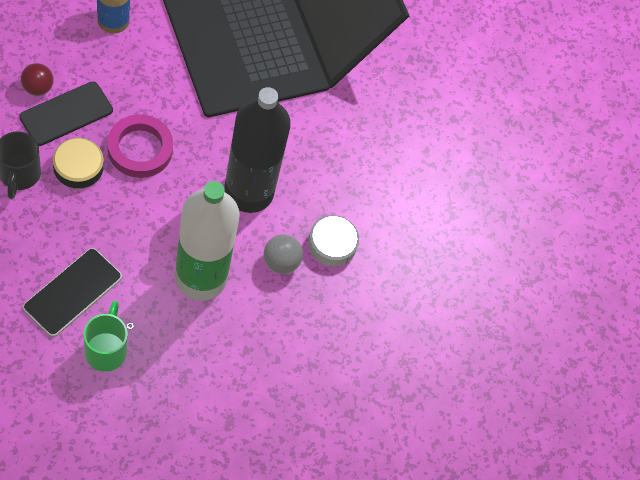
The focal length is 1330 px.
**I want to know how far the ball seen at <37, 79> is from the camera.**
2.28 metres

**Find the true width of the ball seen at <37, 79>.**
0.06 metres

